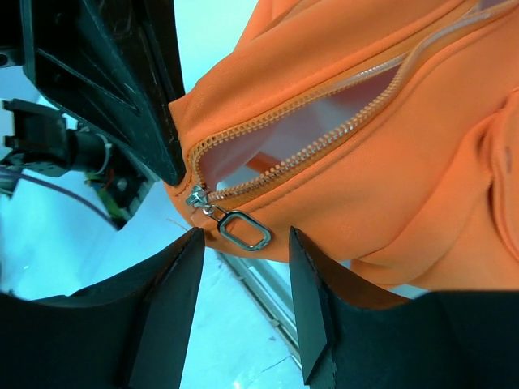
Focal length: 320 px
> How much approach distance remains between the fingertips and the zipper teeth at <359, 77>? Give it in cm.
Looks like 4.0cm.
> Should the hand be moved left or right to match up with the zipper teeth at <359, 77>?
Easy: right.
